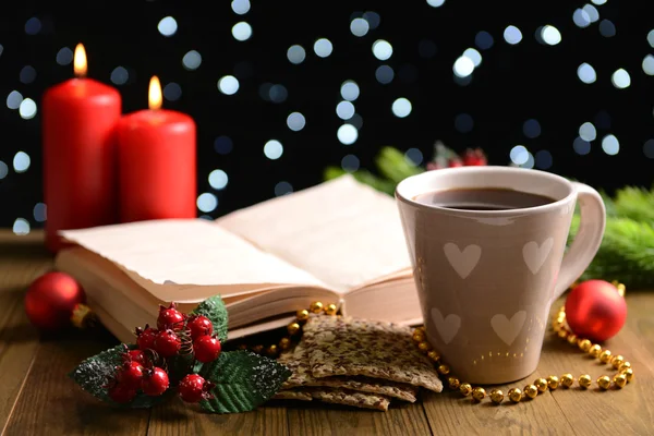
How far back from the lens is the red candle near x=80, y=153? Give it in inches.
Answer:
36.5
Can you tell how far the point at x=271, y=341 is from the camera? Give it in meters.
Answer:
0.787
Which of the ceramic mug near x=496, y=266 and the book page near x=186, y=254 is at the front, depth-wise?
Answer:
ceramic mug
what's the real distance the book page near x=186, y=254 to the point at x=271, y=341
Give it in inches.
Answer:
3.0
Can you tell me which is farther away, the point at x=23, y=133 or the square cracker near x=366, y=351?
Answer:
point at x=23, y=133
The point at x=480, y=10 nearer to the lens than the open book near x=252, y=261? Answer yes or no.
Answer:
no
